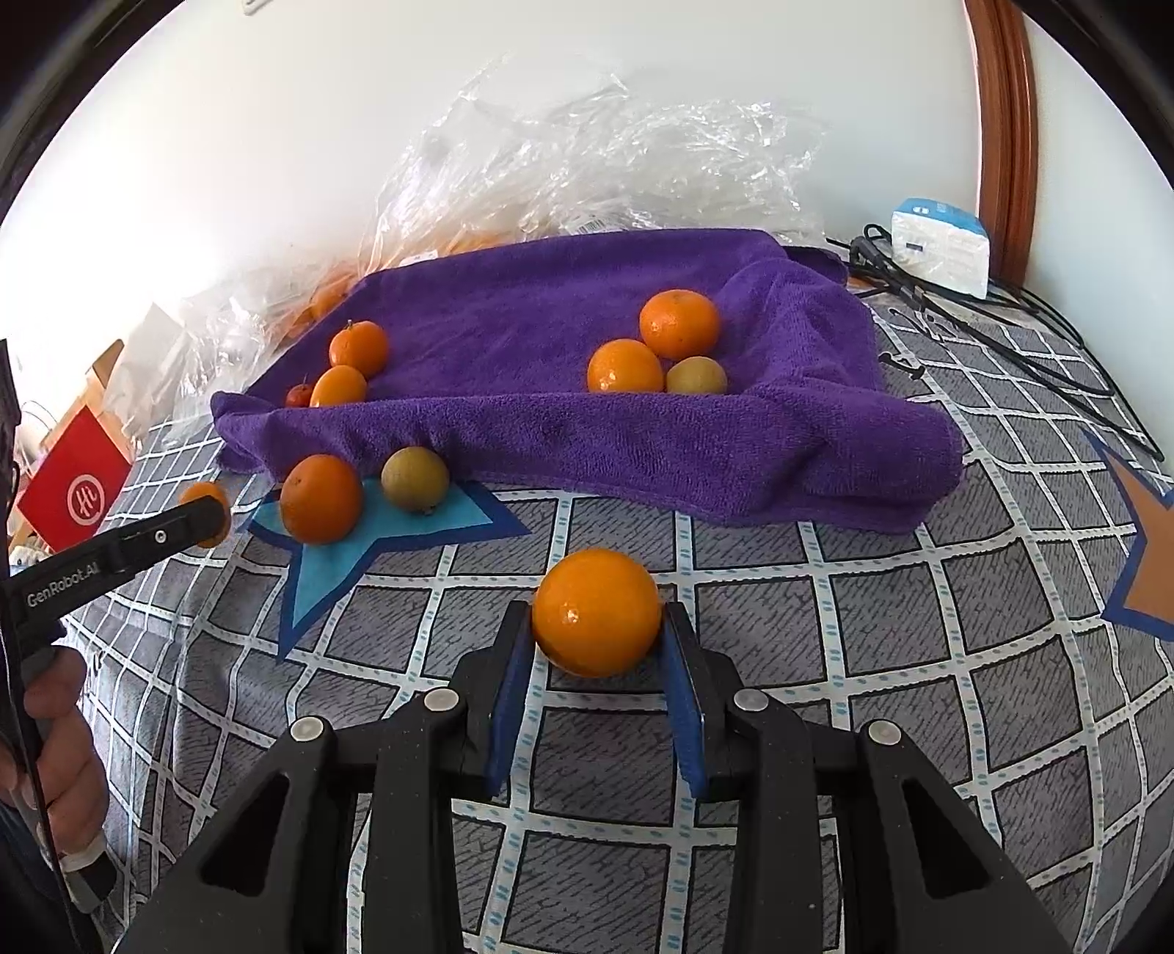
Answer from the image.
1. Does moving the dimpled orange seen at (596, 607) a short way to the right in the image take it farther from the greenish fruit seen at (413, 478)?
yes
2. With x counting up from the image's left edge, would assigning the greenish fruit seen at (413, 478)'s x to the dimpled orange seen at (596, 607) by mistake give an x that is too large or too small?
too small
